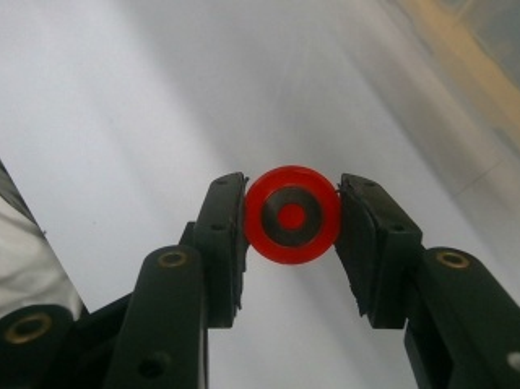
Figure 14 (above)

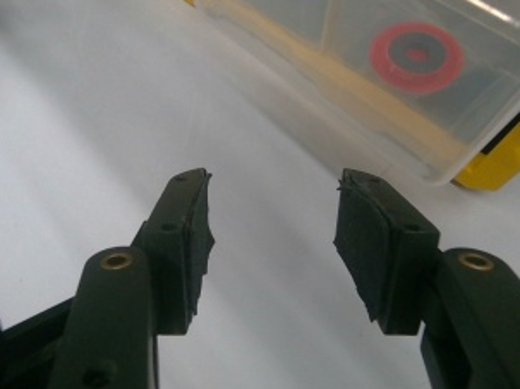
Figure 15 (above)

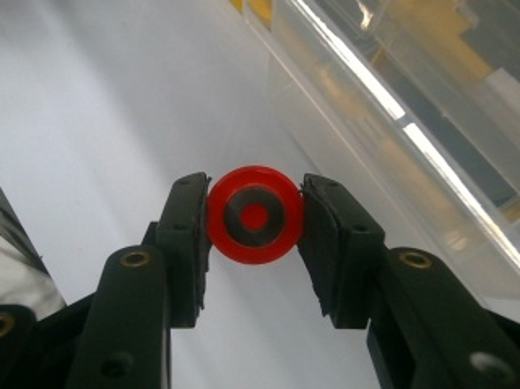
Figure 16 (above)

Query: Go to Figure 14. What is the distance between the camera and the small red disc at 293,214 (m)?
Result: 0.090 meters
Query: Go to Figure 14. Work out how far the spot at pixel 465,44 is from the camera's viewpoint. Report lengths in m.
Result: 0.199 meters
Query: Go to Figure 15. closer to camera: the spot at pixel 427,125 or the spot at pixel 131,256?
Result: The spot at pixel 131,256
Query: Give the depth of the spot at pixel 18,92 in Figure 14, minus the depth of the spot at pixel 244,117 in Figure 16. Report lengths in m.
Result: -0.073 meters
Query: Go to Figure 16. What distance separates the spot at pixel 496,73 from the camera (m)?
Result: 0.184 meters
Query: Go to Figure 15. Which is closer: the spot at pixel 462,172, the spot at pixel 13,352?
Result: The spot at pixel 13,352
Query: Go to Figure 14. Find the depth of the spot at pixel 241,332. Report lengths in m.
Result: 0.199 meters
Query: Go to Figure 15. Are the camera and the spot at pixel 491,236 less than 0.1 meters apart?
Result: Nope
